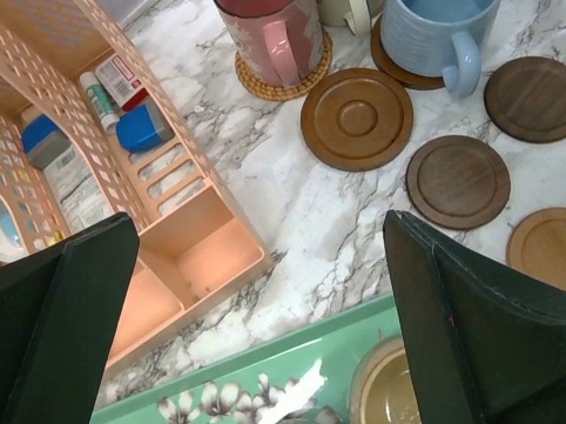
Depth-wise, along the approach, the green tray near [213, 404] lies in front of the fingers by 12 mm.
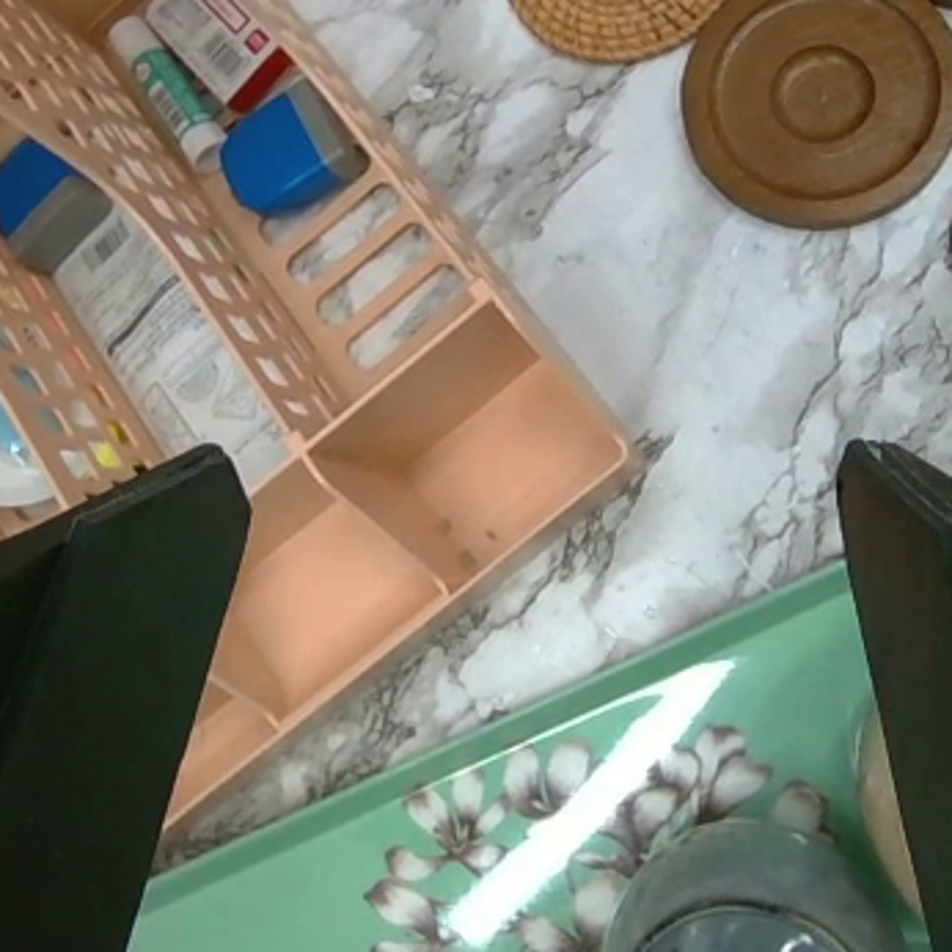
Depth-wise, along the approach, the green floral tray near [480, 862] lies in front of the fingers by 24 mm.
